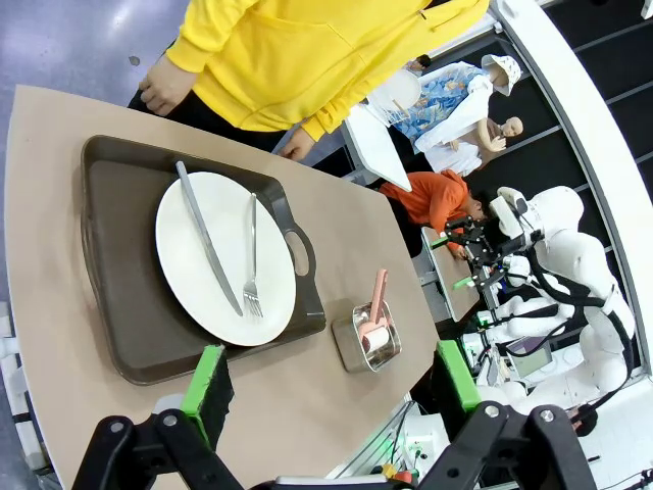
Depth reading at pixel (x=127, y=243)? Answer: about 383 millimetres
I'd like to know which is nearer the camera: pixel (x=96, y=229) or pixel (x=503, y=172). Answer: pixel (x=96, y=229)
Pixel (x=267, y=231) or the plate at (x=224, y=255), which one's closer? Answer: the plate at (x=224, y=255)
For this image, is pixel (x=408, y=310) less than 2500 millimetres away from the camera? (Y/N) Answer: Y
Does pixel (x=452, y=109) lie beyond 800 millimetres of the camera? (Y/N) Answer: Y
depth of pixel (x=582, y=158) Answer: about 3613 millimetres
